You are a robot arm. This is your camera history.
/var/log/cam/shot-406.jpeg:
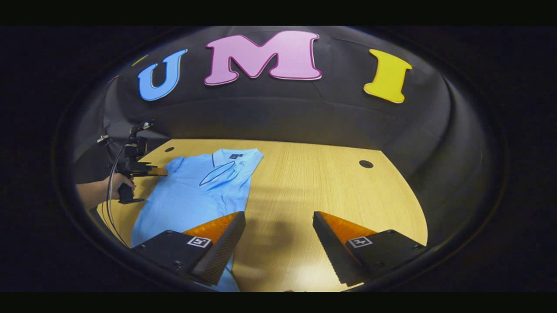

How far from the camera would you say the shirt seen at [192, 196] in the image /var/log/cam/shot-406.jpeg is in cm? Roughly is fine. Approximately 31 cm.
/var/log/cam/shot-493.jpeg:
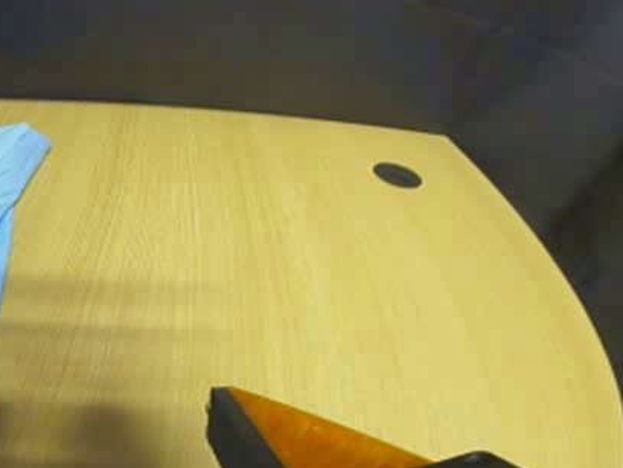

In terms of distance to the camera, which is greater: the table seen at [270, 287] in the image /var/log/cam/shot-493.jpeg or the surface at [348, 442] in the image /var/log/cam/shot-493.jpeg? It would be the table seen at [270, 287] in the image /var/log/cam/shot-493.jpeg.
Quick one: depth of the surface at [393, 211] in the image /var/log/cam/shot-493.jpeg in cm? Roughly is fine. Depth: 49 cm.
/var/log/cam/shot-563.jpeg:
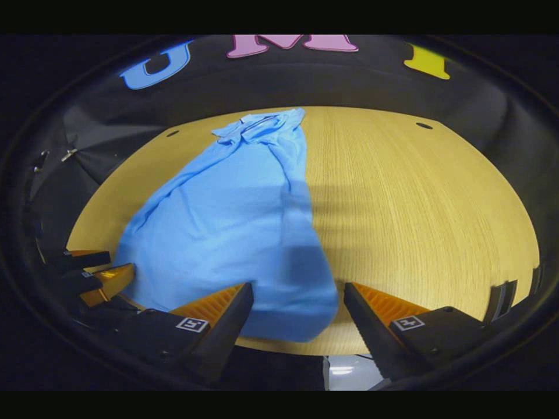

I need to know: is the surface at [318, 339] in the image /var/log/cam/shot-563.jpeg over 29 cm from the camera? no
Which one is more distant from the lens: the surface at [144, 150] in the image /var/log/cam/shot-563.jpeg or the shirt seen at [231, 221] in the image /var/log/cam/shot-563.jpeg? I think the surface at [144, 150] in the image /var/log/cam/shot-563.jpeg.
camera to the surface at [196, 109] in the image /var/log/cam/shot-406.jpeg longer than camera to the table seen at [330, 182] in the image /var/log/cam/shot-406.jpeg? yes
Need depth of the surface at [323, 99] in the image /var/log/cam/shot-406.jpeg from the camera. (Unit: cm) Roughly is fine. Somewhere near 39 cm.
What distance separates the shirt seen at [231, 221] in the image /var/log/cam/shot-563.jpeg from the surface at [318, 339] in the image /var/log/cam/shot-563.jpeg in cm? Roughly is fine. My estimate is 17 cm.
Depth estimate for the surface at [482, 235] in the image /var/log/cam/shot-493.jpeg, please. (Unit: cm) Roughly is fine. Maybe 50 cm.
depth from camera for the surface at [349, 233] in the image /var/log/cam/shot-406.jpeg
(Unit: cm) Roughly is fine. It's roughly 9 cm from the lens.
